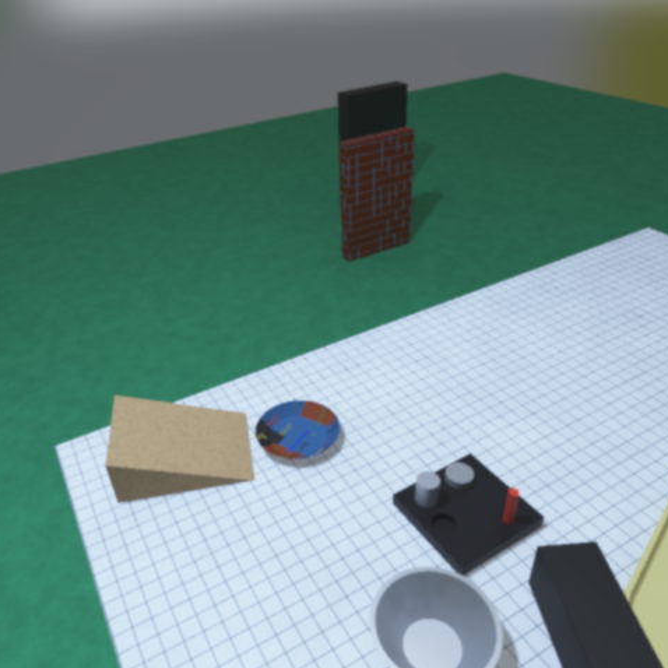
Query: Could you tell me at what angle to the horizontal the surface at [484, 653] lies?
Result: approx. 56°
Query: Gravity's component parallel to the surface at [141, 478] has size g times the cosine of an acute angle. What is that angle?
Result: approx. 0°
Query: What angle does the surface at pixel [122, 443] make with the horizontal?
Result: approx. 21°
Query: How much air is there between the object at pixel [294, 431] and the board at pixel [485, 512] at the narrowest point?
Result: approx. 8.1 centimetres
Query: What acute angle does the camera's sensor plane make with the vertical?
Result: approx. 34°
